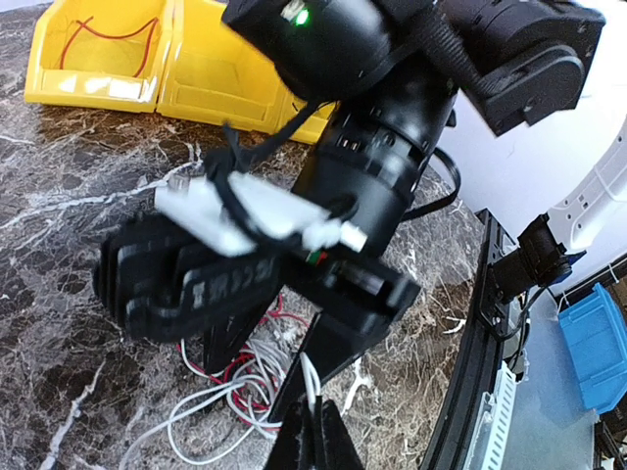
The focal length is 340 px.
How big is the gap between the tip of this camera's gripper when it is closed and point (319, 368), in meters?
0.043

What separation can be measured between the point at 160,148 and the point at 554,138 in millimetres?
633

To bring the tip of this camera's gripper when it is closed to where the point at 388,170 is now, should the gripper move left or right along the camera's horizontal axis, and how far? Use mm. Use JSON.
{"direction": "right", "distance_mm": 35}

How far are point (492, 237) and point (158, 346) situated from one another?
57.3 cm

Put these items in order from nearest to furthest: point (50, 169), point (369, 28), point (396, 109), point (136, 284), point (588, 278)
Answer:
point (136, 284) < point (369, 28) < point (396, 109) < point (50, 169) < point (588, 278)

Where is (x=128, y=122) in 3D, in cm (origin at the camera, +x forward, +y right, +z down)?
(26.9, -16.3, -10.5)

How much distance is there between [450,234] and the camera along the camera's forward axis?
466 millimetres

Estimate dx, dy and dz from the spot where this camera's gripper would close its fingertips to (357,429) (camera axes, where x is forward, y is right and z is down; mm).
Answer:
(136, 37, 94)

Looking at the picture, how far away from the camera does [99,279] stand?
7.9 cm

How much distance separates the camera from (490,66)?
0.114m

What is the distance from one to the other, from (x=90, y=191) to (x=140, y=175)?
0.045m

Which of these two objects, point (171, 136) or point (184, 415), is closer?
point (184, 415)

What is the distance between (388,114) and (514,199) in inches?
22.91

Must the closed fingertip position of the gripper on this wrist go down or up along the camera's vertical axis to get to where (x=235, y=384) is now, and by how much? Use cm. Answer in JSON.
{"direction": "down", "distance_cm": 4.2}

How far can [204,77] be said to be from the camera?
35.8 cm

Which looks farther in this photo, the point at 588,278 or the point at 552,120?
the point at 588,278

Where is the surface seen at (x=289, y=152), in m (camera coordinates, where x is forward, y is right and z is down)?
(0.367, -0.018, -0.094)

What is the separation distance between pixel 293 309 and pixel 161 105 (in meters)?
0.206

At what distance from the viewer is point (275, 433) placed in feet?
0.648

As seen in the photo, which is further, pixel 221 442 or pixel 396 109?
pixel 221 442

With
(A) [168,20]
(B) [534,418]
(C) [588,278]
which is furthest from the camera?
(C) [588,278]

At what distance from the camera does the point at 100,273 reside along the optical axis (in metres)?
0.077

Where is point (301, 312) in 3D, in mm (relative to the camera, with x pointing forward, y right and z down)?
(261, -3, 60)

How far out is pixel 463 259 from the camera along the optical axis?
0.450m

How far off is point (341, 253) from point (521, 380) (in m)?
0.421

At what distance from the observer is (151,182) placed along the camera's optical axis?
0.827 ft

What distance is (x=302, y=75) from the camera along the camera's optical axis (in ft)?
0.403
